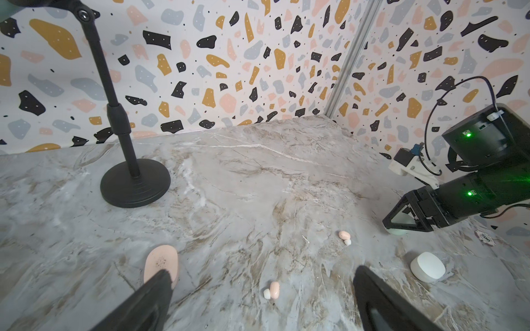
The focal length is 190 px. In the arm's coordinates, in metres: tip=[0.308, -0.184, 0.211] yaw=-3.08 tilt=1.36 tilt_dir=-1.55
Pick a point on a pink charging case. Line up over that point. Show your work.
Pink charging case: pixel (161, 262)
Spot straight below the gripper: below the picture
Offset right in the picture ~ -0.105 m
Offset up in the picture ~ 0.086 m
Picture right, in the arm's axes = (cos(yaw), sin(yaw)) = (cos(-3.08), sin(-3.08)) = (-0.998, -0.062)
Picture up, in the arm's axes = (-sin(yaw), cos(yaw)) = (0.062, -0.998)
Move = offset right * picture right + offset up * picture up = -0.105 * (-0.998, -0.062) + 0.086 * (0.062, -0.998) = (0.110, -0.079) m
Goal = tip + move = (0.308, -0.184) + (0.110, -0.079) = (0.418, -0.263) m
Distance to move = sqrt(0.110**2 + (-0.079)**2) = 0.135 m
Lined up to begin with (within 0.02 m)? 0.135 >= 0.02, so no
